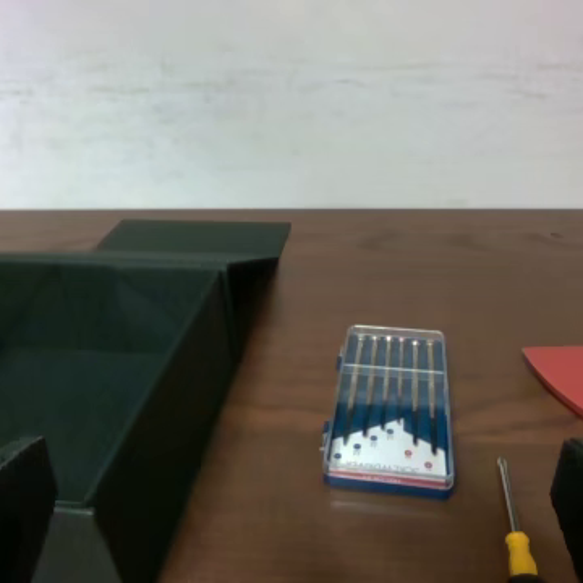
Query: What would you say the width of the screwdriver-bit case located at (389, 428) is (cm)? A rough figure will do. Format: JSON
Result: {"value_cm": 7}
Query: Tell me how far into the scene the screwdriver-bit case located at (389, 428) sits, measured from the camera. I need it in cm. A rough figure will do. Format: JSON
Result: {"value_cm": 31}
